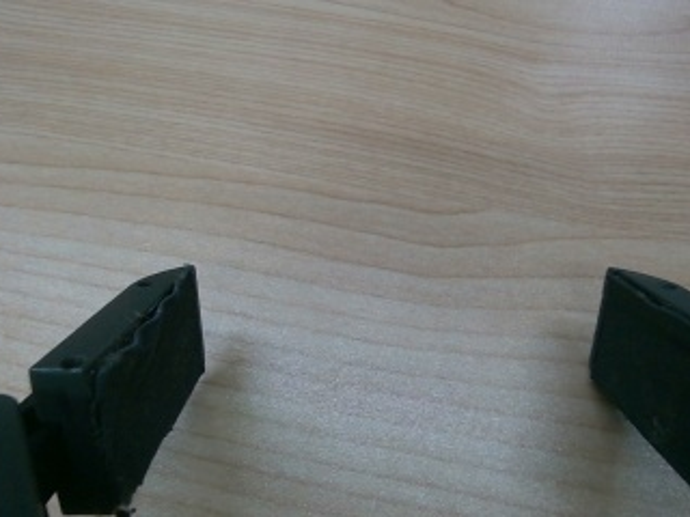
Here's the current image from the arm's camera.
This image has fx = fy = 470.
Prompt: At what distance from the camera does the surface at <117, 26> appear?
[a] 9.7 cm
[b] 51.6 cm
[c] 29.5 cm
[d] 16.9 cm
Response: [d] 16.9 cm

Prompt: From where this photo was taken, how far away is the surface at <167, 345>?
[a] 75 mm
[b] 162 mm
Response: [a] 75 mm

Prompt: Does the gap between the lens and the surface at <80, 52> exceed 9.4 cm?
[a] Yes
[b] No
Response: [a] Yes

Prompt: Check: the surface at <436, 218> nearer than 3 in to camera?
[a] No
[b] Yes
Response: [a] No

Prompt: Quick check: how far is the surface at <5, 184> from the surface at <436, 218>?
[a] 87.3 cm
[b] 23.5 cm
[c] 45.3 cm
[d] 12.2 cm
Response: [d] 12.2 cm

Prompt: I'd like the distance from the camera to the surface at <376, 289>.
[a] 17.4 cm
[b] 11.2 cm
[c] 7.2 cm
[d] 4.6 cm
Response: [b] 11.2 cm

